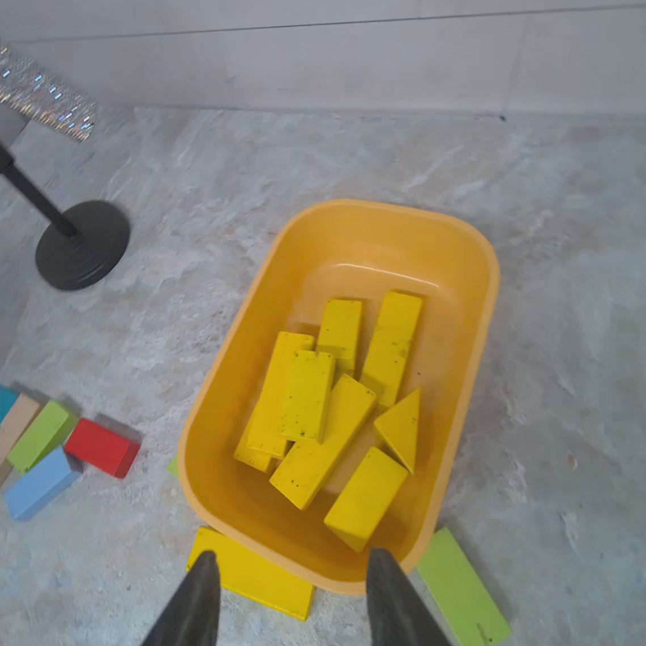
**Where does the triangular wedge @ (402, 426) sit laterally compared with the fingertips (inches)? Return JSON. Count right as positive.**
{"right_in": 2.9}

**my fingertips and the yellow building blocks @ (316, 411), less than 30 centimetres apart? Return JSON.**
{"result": true}

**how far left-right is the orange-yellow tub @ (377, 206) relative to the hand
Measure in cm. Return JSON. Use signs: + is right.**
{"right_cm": 6.4}

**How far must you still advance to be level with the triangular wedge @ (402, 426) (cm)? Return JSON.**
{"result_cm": 14.9}

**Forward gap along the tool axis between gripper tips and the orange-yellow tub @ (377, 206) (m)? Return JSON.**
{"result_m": 0.254}

